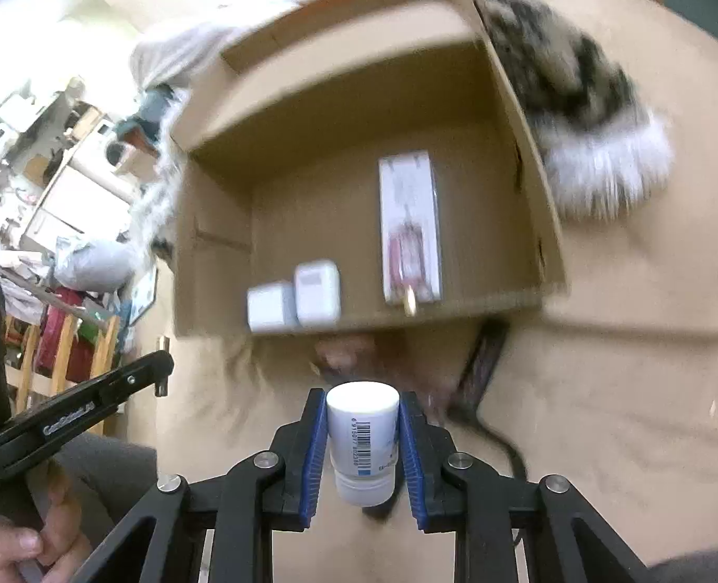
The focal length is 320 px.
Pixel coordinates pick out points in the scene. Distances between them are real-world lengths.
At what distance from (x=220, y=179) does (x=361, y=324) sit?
0.237 meters

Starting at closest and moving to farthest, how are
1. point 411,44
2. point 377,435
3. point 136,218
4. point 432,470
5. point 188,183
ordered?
point 432,470
point 377,435
point 411,44
point 188,183
point 136,218

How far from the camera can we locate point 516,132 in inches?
6.32

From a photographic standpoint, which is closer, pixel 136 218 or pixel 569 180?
pixel 569 180

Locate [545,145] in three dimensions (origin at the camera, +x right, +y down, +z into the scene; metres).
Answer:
(0.153, -0.125, 0.216)

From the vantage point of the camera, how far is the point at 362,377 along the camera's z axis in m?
0.241

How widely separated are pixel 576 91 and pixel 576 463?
30.2 cm

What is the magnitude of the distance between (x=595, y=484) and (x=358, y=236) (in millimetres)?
273

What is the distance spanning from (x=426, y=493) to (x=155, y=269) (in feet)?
5.846

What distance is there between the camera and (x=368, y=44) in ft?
0.663

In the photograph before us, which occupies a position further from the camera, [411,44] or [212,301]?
[212,301]

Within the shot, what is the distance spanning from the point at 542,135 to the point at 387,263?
0.179 m

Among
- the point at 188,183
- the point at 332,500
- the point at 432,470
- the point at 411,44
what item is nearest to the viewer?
the point at 432,470

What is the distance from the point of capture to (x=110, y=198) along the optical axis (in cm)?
204.2

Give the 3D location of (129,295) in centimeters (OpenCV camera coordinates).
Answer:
(-133.1, -0.9, 152.7)

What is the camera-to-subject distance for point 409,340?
0.241 meters

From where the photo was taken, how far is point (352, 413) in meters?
0.099

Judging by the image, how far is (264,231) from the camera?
33.3 centimetres

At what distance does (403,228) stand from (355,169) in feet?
0.302

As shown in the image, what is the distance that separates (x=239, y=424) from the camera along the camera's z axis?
0.896 ft

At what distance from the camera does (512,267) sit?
224 mm

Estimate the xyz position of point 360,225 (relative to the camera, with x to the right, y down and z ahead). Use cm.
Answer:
(0.2, -5.9, 28.5)

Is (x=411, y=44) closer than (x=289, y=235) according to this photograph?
Yes
